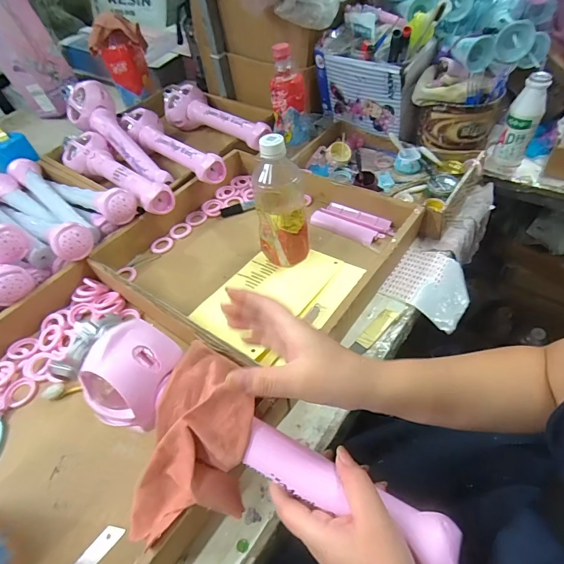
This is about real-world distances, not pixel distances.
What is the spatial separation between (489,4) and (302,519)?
0.808m

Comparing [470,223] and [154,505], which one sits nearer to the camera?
[154,505]

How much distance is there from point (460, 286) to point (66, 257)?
1.811ft

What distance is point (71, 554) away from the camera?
13.35 inches

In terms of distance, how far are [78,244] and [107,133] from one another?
1.076 feet

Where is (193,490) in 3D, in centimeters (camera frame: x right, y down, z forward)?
(-7.0, 16.5, 29.1)

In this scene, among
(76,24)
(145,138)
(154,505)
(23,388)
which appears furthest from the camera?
(76,24)

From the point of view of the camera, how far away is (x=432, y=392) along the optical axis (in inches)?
11.68

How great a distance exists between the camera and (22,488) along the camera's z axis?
38.5cm

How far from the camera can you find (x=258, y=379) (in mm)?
267

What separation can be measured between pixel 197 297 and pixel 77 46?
1.099 meters

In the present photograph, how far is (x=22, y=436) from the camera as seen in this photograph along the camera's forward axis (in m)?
0.419

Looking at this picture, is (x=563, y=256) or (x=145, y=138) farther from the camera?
(x=563, y=256)

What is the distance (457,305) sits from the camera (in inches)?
19.84

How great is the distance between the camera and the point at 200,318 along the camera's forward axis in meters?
0.507

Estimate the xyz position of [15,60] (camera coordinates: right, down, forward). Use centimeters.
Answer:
(-63.5, -52.8, 87.3)

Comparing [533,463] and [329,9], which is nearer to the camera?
[533,463]

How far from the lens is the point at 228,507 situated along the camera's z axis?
30.7 centimetres

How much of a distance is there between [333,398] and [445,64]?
60.2cm

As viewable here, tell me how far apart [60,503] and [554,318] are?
977mm

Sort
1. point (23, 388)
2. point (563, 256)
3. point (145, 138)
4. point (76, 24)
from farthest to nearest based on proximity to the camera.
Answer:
1. point (76, 24)
2. point (563, 256)
3. point (145, 138)
4. point (23, 388)

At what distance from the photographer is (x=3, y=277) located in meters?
0.473

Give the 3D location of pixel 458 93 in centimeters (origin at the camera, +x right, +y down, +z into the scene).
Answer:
(28.7, -30.7, 59.7)
